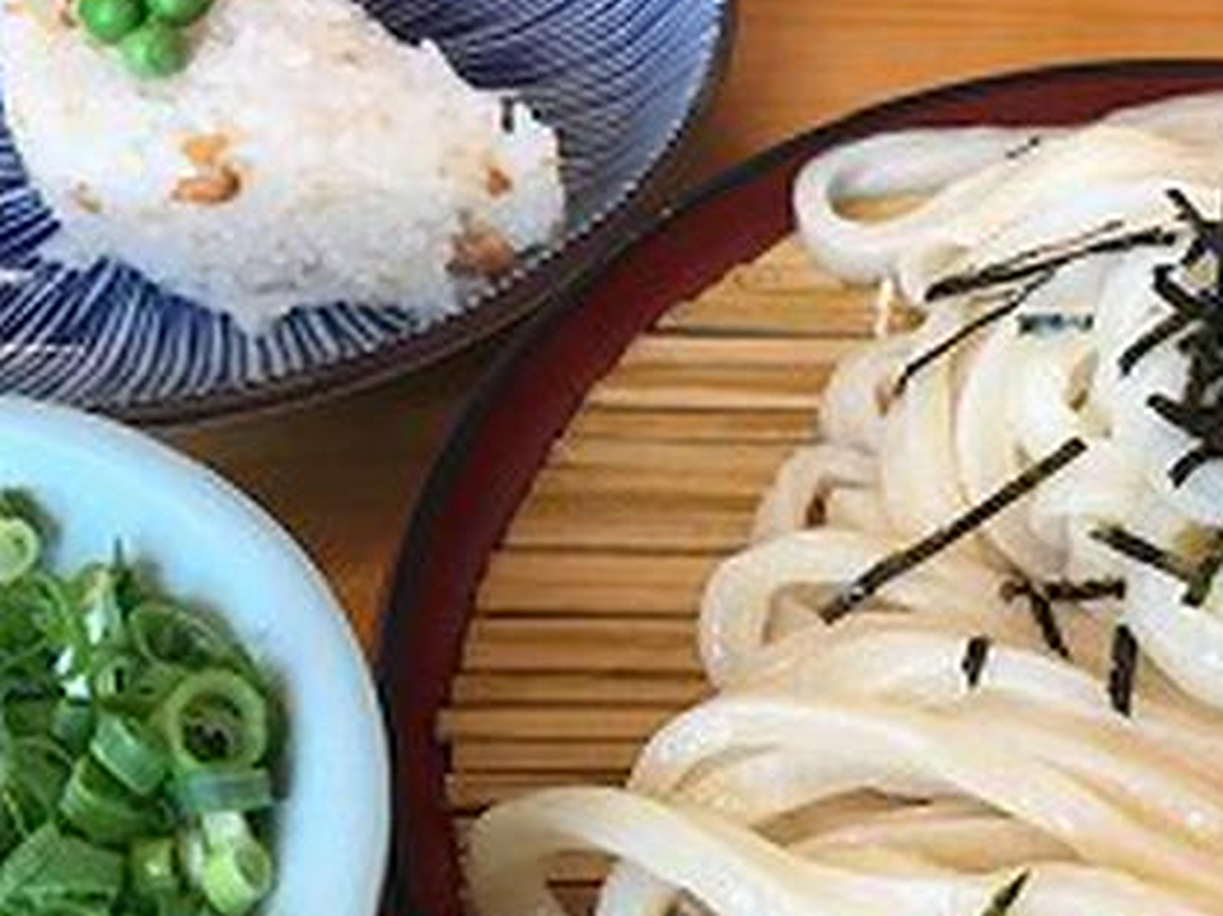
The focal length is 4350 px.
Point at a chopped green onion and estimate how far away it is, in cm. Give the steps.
Pixel: (214, 722)
Endpoints: (153, 722), (267, 722)
Span in pixels = 267 - 153 = 114 px
Physical span ~ 1.3 cm
Distance = focal length * physical span / span in pixels = 4350 * 1.3 / 114 = 49.6 cm
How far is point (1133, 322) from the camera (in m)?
0.54
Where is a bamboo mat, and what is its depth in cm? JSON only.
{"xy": [634, 567], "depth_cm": 57.7}
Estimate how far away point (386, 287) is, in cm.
64.4
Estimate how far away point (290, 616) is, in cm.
49.5
